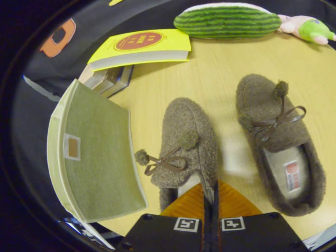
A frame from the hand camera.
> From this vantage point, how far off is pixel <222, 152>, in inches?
7.3 in.
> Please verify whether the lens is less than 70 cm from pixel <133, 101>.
Yes.
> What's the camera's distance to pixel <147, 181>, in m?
0.234 m.
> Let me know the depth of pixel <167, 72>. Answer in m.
0.338 m.
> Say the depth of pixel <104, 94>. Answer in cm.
39.6 cm.
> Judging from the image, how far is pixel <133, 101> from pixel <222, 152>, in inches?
10.5 in.
